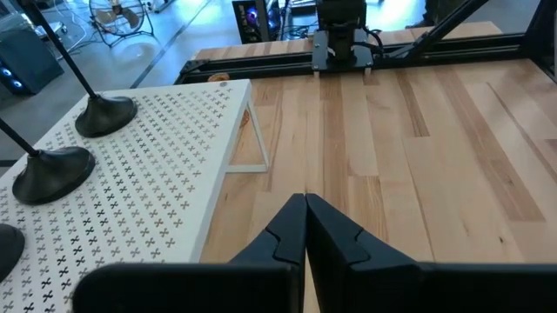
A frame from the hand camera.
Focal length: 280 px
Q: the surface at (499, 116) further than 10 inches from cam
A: yes
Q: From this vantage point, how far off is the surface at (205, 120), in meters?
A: 0.306
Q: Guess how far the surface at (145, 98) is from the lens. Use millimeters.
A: 359
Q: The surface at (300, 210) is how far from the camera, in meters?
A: 0.088
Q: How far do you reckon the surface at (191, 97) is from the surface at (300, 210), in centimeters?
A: 29.4
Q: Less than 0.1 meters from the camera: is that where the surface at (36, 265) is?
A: no
